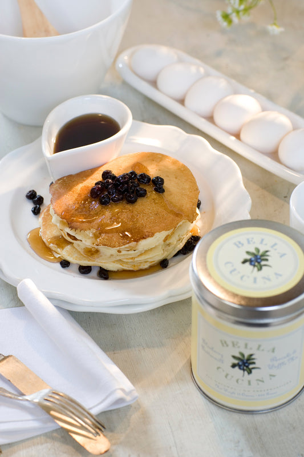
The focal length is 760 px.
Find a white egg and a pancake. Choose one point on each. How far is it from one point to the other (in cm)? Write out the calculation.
White egg: at (266, 131), depth: about 74.8 cm
Pancake: at (122, 218), depth: about 64.8 cm
Offset across the image: about 16.2 cm
Depth offset = 74.8 - 64.8 = 10.0 cm
Total distance = sqrt(offset across the image^2 + depth offset^2) = sqrt(16.2^2 + 10.0^2) = 19.0 cm
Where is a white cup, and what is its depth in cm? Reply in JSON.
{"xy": [87, 151], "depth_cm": 69.6}
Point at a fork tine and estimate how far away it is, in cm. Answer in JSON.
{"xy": [71, 415], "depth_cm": 53.9}
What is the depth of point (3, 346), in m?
0.600
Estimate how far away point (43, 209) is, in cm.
72.2
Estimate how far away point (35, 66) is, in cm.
73.8
